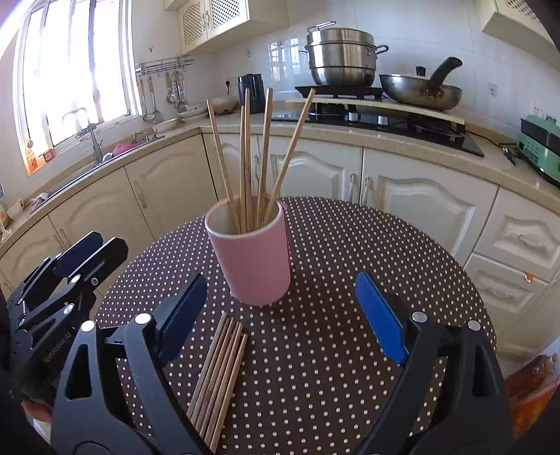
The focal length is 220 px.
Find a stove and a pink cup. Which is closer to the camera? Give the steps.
Stove: pixel (420, 124), depth ≈ 61.4 cm
Pink cup: pixel (253, 259), depth ≈ 20.3 cm
Depths: 20.3 < 61.4
Answer: pink cup
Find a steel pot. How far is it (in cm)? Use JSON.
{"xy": [343, 56], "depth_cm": 59.9}
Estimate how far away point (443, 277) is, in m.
0.234
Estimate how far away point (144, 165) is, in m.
0.814
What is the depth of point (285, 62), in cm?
111.6
